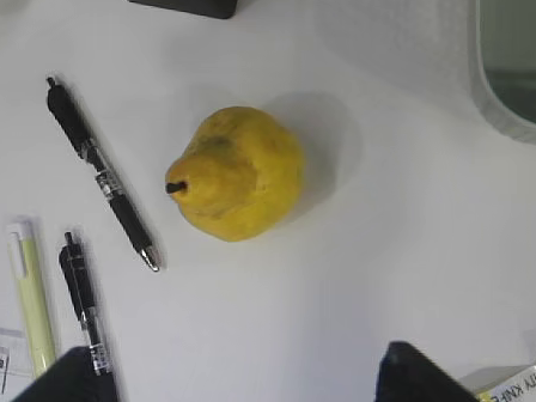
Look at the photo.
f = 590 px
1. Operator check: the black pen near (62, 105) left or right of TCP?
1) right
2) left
2) left
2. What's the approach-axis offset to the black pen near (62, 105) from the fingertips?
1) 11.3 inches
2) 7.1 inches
1) 11.3 inches
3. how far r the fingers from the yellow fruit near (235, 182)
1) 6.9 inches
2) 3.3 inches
1) 6.9 inches
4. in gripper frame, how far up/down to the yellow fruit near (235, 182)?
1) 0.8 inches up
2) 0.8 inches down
2) 0.8 inches down
